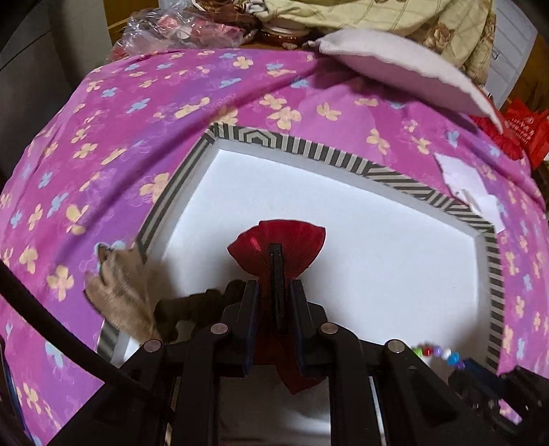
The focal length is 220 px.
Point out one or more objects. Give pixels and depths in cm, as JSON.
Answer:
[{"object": "red organza pouch", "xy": [293, 241], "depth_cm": 13.9}, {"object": "white pillow", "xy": [400, 70], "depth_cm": 23.3}, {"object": "tan burlap pouch", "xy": [122, 294], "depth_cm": 8.9}]

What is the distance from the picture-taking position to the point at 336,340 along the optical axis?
69 mm

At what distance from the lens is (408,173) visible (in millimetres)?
230

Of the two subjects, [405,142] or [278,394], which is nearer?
[278,394]

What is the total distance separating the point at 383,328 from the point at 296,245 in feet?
0.325

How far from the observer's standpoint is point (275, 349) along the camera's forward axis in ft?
0.319

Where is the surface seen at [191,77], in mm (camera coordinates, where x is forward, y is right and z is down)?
(305, -147, -258)

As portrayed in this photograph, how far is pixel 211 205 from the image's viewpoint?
183 mm

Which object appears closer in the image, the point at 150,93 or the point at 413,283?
the point at 413,283

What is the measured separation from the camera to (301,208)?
0.613ft

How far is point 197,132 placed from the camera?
8.77 inches

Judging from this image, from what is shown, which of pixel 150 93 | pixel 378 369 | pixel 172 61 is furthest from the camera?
pixel 172 61

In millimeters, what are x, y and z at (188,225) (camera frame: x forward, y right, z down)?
(173, -71, 1)

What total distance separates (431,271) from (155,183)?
283mm

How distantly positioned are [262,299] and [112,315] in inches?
3.37

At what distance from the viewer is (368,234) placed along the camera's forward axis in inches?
7.08

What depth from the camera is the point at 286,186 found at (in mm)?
196

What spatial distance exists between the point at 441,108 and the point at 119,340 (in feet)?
2.023
